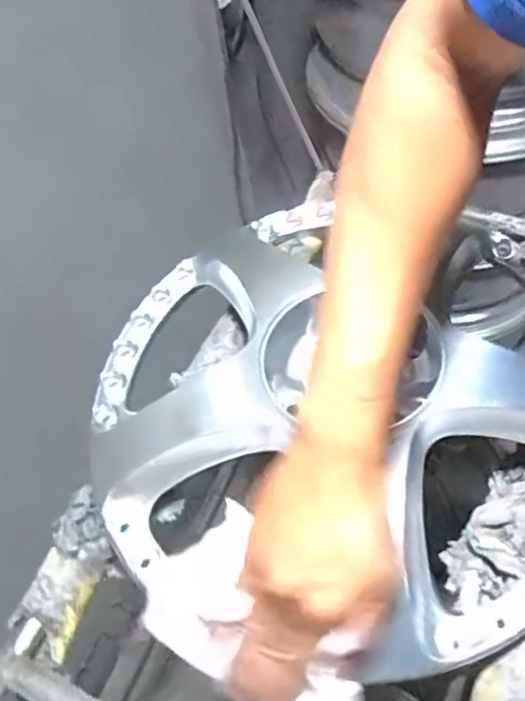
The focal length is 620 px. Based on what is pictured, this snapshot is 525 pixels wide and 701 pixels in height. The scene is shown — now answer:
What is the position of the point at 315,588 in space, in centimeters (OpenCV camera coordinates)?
(3.3, 12.3, 34.1)

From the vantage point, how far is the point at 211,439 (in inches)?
18.21

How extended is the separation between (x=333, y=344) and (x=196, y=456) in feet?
0.53

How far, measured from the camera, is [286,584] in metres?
0.35

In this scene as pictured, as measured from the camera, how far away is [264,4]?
0.98 m

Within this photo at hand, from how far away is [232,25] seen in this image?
94.2 cm

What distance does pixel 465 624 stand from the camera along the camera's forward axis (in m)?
0.40

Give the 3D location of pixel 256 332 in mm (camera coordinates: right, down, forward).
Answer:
(1, -19, 509)

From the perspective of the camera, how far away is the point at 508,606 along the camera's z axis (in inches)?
15.60

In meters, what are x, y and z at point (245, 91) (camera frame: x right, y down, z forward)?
(-0.019, -0.454, 1.038)

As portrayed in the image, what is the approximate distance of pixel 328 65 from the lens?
0.90 metres

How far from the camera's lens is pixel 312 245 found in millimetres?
618

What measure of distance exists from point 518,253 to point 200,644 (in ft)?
1.33

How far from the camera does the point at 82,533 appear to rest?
1.585ft
